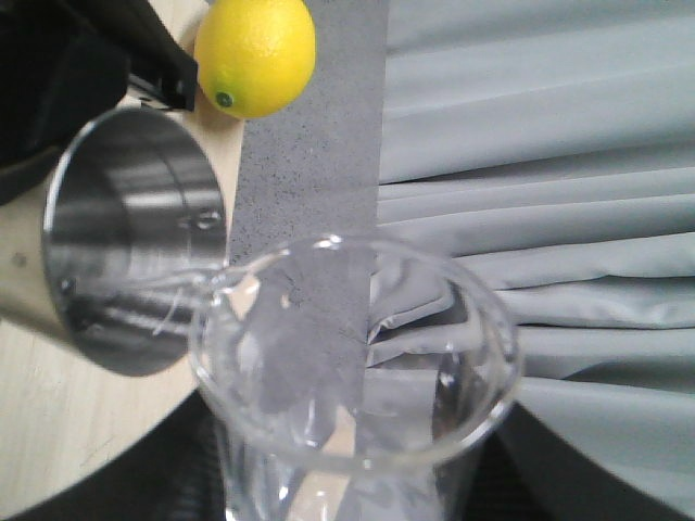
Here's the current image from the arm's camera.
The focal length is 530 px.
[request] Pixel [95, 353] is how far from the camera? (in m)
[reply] Approximately 0.115 metres.
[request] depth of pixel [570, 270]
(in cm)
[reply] Approximately 54.3 centimetres.
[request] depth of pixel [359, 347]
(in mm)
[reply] Approximately 110 millimetres.
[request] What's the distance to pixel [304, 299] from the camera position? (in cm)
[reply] Approximately 10.6 centimetres.
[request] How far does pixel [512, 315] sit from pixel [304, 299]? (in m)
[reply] Approximately 0.486 metres.
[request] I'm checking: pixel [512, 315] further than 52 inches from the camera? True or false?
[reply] False.
